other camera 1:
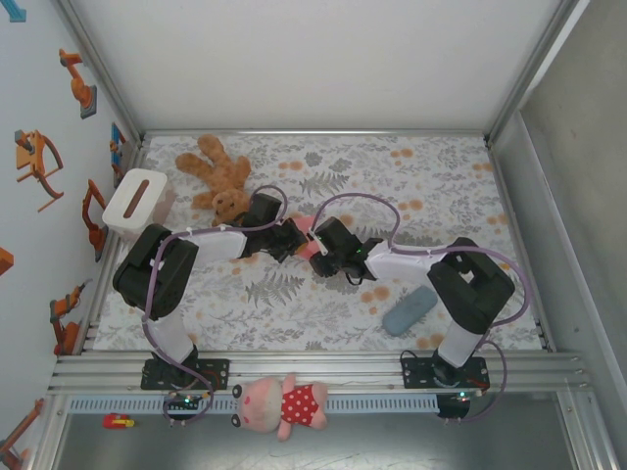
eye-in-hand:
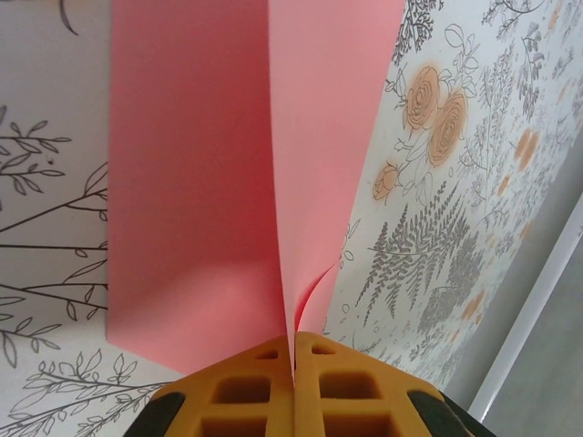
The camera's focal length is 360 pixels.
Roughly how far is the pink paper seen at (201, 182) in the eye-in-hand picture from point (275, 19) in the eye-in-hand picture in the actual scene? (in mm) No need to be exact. About 44 mm
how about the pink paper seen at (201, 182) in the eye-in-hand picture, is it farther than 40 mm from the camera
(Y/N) Y
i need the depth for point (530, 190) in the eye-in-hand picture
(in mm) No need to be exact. About 434 mm
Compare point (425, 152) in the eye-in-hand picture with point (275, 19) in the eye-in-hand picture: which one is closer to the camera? Point (275, 19) in the eye-in-hand picture
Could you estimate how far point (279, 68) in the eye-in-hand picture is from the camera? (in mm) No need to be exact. About 94 mm
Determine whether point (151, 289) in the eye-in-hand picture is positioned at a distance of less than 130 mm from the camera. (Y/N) Y
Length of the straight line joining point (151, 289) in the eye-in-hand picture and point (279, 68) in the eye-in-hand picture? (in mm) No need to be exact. About 67 mm
